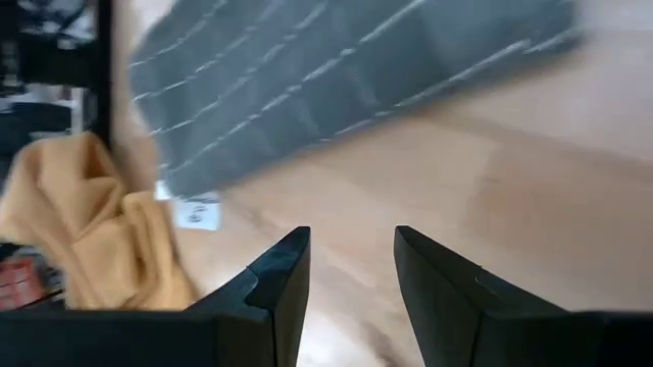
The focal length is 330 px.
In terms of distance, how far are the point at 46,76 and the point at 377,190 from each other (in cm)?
42.8

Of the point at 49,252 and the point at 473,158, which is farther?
the point at 49,252

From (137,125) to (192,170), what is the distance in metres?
0.19

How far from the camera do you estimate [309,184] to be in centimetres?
20.5

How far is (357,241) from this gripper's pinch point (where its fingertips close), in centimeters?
7.7

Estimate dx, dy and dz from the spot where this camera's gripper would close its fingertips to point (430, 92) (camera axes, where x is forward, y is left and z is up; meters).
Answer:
(0.017, -0.030, 0.052)

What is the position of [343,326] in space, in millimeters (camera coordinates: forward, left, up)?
(198, -11, -87)

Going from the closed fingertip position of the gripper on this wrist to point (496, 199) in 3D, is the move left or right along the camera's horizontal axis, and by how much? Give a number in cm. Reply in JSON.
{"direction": "right", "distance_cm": 6.0}

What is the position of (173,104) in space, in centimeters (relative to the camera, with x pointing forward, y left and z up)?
(24.9, 11.4, 5.8)

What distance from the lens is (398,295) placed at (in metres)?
0.17

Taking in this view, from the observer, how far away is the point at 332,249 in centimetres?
19.7

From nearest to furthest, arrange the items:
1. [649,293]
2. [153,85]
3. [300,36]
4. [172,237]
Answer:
[649,293] < [300,36] < [153,85] < [172,237]

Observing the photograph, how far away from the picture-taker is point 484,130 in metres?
0.14

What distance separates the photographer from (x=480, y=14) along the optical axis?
0.11 meters

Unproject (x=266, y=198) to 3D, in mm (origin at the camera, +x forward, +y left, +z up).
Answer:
(234, 41, -12)

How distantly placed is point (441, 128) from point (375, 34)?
0.05 metres

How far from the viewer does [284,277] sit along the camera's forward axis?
0.217 feet

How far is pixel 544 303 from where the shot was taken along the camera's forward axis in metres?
0.06

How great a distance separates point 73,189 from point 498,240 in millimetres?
398

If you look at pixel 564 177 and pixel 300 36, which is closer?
pixel 564 177

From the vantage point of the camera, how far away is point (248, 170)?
20.3cm

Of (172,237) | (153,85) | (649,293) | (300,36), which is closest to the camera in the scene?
(649,293)

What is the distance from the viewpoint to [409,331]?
0.17 meters

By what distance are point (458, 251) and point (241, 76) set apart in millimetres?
154

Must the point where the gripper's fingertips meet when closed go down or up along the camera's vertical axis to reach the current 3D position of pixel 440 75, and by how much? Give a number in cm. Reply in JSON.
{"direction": "up", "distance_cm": 5.7}

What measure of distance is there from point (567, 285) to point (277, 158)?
141mm
